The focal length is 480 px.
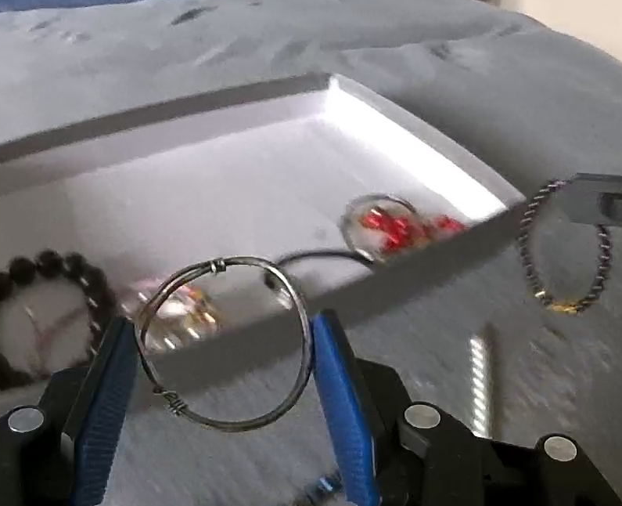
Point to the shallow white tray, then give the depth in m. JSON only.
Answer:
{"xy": [149, 149], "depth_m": 0.311}

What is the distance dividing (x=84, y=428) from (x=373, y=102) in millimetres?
317

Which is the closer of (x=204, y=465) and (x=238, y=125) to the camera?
(x=204, y=465)

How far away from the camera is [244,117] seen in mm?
341

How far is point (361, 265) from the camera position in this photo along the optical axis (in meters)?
0.25

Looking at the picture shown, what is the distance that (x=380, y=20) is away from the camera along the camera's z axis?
0.67m

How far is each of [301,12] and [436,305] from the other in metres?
0.59

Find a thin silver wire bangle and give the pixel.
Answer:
(224,345)

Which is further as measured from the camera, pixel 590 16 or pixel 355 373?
pixel 590 16

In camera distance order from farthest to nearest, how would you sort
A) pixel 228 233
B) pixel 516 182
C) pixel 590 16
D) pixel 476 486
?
pixel 590 16, pixel 516 182, pixel 228 233, pixel 476 486

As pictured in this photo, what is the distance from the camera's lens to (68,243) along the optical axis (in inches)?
9.50

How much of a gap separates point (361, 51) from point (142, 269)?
1.396 feet

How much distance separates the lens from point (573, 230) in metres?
0.30

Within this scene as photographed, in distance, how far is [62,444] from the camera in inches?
2.71

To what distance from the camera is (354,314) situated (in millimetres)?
213

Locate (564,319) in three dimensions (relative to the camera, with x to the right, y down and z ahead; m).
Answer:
(0.138, 0.038, 0.235)

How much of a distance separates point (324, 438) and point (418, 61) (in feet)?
1.57

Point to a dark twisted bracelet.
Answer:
(565, 245)

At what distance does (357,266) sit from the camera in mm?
251

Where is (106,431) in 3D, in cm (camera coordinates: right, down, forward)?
(-3.8, 3.5, 8.2)
